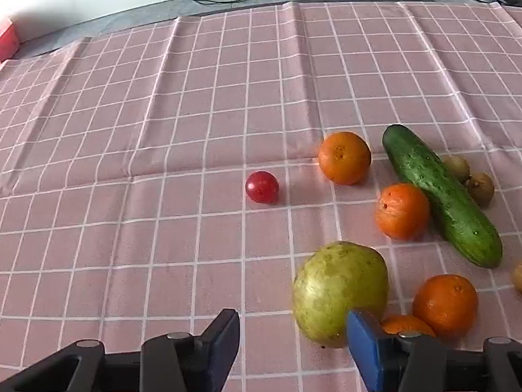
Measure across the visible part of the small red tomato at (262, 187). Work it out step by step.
Physical span ≈ 2.9 cm
Endpoints: (245, 187), (279, 187)
Span in the image = 279 - 245 = 34 px
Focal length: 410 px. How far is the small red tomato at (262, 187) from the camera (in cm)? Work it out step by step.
Depth = focal length · physical span / span in the image = 410 · 2.9 / 34 = 35.0 cm
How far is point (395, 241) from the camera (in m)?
0.324
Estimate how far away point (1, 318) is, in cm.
30.3
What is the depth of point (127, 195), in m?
0.374
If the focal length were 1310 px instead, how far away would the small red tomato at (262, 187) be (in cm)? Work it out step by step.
Depth = focal length · physical span / span in the image = 1310 · 2.9 / 34 = 111.7 cm
